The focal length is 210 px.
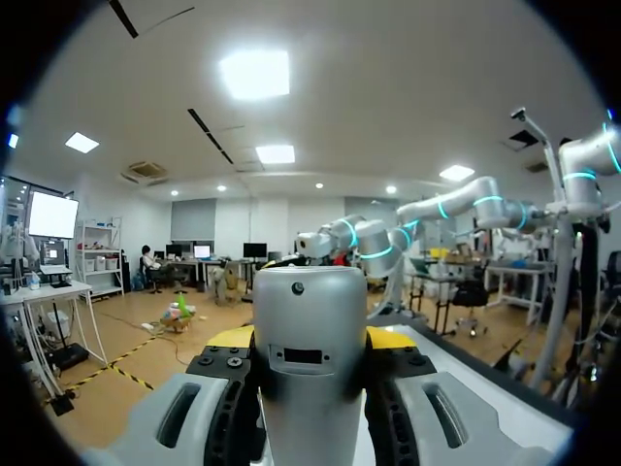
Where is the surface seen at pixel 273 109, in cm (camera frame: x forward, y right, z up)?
(197.6, -48.3, 149.9)

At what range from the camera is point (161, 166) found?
9.521 feet

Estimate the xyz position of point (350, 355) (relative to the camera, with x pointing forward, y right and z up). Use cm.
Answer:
(7.3, 1.4, -4.7)

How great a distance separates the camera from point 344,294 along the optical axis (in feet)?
0.246

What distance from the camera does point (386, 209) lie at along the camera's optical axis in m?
4.986

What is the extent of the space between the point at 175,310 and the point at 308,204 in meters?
3.753

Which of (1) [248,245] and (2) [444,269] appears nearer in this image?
(2) [444,269]

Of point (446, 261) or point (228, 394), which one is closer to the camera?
point (228, 394)

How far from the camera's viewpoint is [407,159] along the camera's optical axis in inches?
127.53

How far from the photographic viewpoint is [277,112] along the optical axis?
2040 millimetres

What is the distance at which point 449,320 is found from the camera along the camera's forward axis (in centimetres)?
230.8

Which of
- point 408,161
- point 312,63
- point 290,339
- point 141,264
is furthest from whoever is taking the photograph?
point 141,264

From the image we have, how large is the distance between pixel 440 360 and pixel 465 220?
19.214 ft

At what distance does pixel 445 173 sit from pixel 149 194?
7.009 m

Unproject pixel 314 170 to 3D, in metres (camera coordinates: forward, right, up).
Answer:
(3.881, -0.009, 1.370)

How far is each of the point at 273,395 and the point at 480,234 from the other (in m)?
5.827

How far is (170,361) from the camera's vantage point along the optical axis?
131.5 centimetres

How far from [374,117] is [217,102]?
184.4 cm

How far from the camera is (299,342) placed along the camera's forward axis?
7.1 cm

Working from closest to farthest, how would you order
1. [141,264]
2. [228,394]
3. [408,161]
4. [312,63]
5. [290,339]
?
[228,394] → [290,339] → [312,63] → [408,161] → [141,264]

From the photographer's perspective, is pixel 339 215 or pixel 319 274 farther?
pixel 339 215

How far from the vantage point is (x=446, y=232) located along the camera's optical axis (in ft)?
14.650

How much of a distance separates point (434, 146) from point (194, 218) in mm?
5621
